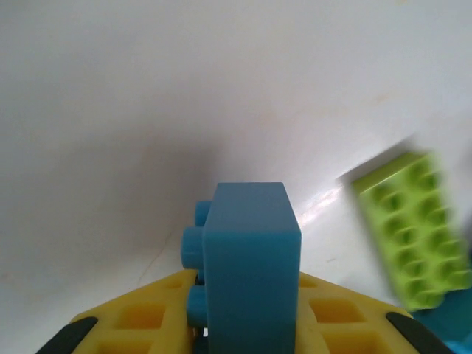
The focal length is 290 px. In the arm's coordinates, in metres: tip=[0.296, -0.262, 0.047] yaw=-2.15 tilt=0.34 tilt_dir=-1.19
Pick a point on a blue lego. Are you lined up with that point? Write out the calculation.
Blue lego: pixel (251, 265)
Where the gripper would land: (241, 284)
Offset right in the picture: about -0.004 m
Offset up in the picture: about 0.023 m
Picture right, in the arm's axes = (cos(yaw), sin(yaw)) = (cos(-2.15), sin(-2.15)) = (-0.547, -0.837)
Picture up, in the arm's axes = (-sin(yaw), cos(yaw)) = (0.837, -0.547)
Move = offset right * picture right + offset up * picture up = -0.004 * (-0.547, -0.837) + 0.023 * (0.837, -0.547) = (0.021, -0.009) m
New position = tip + move = (0.296, -0.262) + (0.021, -0.009) = (0.317, -0.271) m
Length of the move = sqrt(0.021^2 + (-0.009)^2) = 0.023 m
Lined up (within 0.02 m)? 0.023 >= 0.02, so no
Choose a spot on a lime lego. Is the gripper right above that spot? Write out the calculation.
Lime lego: pixel (417, 228)
Where the gripper would land: (241, 284)
Offset right in the picture: about 0.073 m
Offset up in the picture: about 0.009 m
Picture right, in the arm's axes = (cos(yaw), sin(yaw)) = (cos(-2.15), sin(-2.15)) = (-0.547, -0.837)
Picture up, in the arm's axes = (-sin(yaw), cos(yaw)) = (0.837, -0.547)
Move = offset right * picture right + offset up * picture up = 0.073 * (-0.547, -0.837) + 0.009 * (0.837, -0.547) = (-0.032, -0.066) m
New position = tip + move = (0.296, -0.262) + (-0.032, -0.066) = (0.264, -0.328) m
Length of the move = sqrt((-0.032)^2 + (-0.066)^2) = 0.073 m
Lined up (within 0.02 m)? 0.073 >= 0.02, so no
